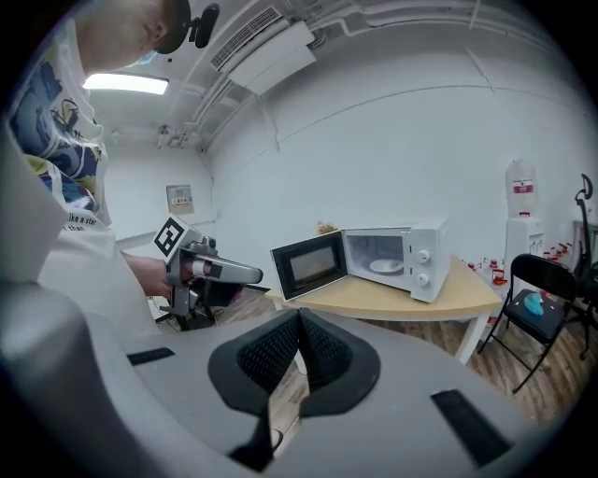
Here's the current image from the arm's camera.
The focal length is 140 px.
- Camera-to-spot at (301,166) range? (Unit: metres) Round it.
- It's about 1.5 metres away.
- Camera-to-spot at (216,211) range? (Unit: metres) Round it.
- It's about 2.5 metres away.
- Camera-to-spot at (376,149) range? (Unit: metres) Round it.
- It's about 1.1 metres away.
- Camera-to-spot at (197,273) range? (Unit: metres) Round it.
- It's about 0.2 metres away.
